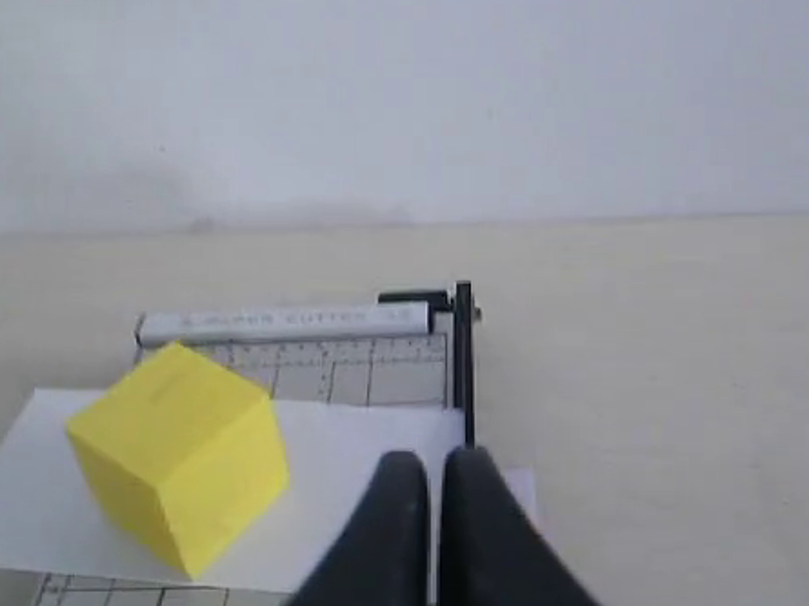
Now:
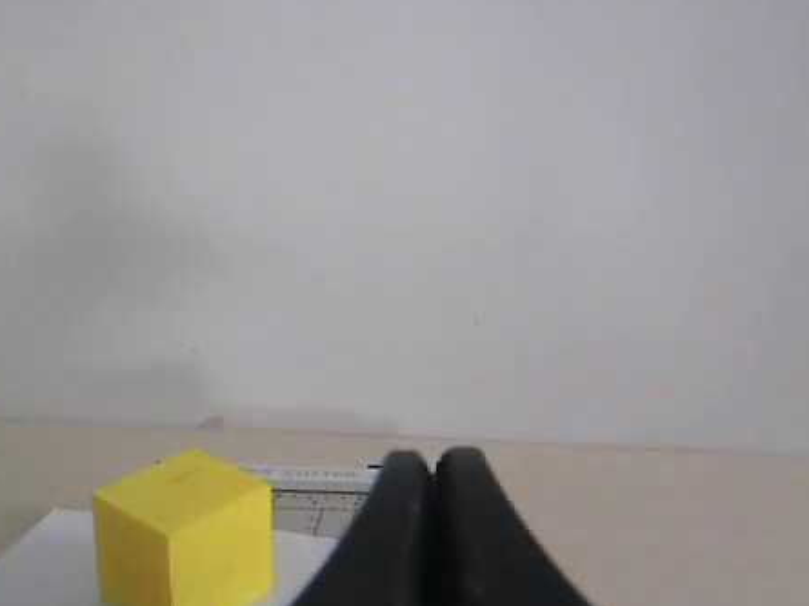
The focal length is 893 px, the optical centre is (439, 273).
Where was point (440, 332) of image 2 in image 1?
[446, 112]
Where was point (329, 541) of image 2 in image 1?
[344, 413]
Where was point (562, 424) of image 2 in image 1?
[593, 200]
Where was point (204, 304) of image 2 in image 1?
[162, 103]
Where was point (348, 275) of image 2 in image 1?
[327, 56]
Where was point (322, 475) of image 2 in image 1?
[329, 318]
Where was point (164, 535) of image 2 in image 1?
[152, 487]
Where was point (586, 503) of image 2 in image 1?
[625, 301]
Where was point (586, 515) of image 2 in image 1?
[626, 319]
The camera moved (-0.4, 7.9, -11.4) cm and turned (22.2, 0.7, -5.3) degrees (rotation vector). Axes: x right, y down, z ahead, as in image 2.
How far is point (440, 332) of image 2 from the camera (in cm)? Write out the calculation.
In image 1: (446, 112)
Lens distortion: small
Corrected for the turn = (446, 112) rotated by (-22.2, -0.7, 5.3) degrees = (434, 463)
Shift in y = 463 - 332 = 131 px
Pixels from centre = 463 - 273 = 190 px
Depth = (focal length * move down - pixels from centre * move ahead) / shift = (893 * 7.9 - 190 * (-11.4)) / 131 = (7054.7 - (-2166)) / 131 = 9220.7 / 131 = 70.4 cm
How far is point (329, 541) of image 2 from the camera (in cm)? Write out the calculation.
In image 1: (344, 413)
Lens distortion: small
Corrected for the turn = (344, 413) rotated by (-22.2, -0.7, 5.3) degrees = (285, 800)
Shift in y = 800 - 541 = 259 px
Pixels from centre = 800 - 273 = 527 px
Depth = (focal length * move down - pixels from centre * move ahead) / shift = (893 * 7.9 - 527 * (-11.4)) / 259 = (7054.7 - (-6007.8)) / 259 = 13062.5 / 259 = 50.4 cm
